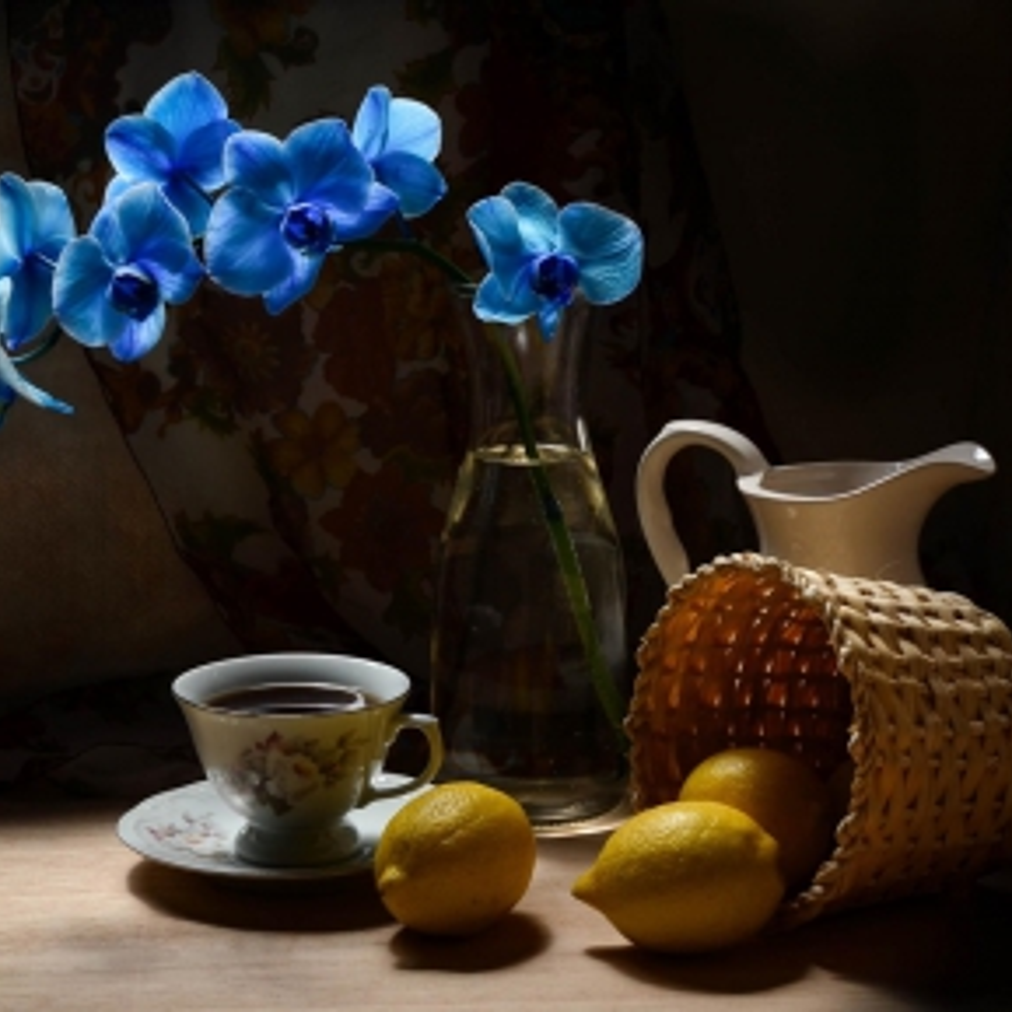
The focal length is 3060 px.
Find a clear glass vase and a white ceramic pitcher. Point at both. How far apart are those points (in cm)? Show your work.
Clear glass vase: at (530, 583), depth ≈ 141.8 cm
White ceramic pitcher: at (814, 502), depth ≈ 139.8 cm
Gap in the image plane ≈ 13.4 cm
Depth gap = 141.8 - 139.8 = 2.0 cm
Total distance = sqrt(gap in the image plane^2 + depth gap^2) = sqrt(13.4^2 + 2.0^2) = 13.5 cm
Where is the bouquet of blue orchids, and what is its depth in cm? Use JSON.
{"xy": [257, 243], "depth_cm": 127.2}
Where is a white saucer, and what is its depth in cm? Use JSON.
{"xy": [215, 831], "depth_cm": 138.0}
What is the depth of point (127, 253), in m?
1.252
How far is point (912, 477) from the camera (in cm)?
138.4
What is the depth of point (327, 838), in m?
1.353
